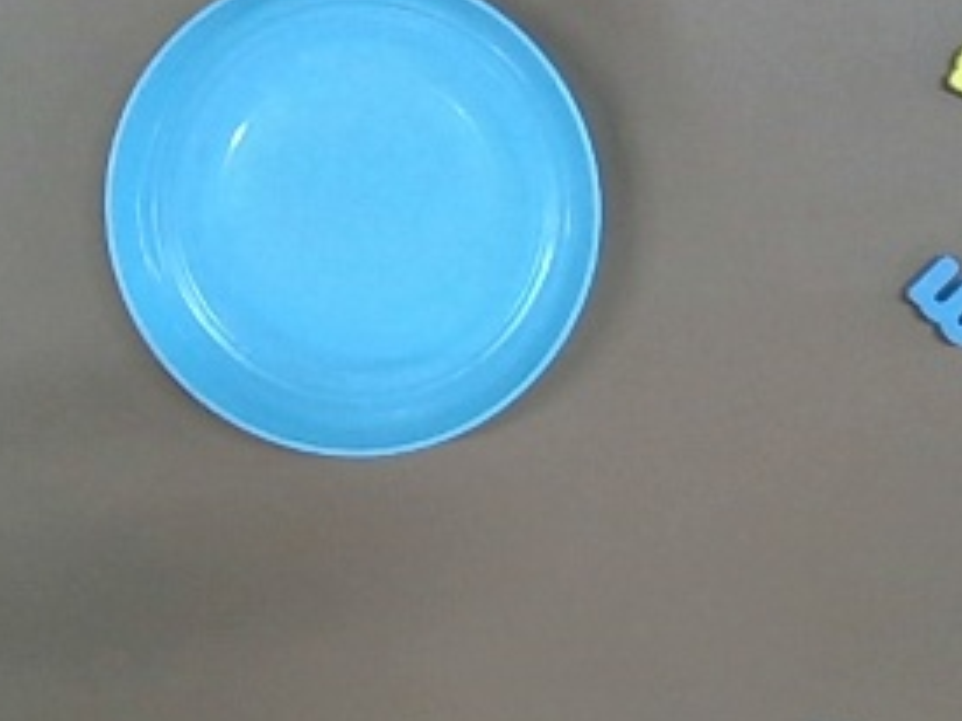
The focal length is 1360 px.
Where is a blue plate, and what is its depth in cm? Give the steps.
Location: (355, 208)
Edges: (177, 32), (531, 386)
Size in pixels = sqrt((531 - 177)^2 + (386 - 32)^2) = 501 px
Physical size ≈ 19.9 cm
Depth = focal length * physical size / size in pixels = 1360 * 19.9 / 501 = 54.0 cm
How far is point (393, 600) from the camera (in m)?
0.583
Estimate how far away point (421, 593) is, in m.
0.583
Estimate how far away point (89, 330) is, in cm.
57.2
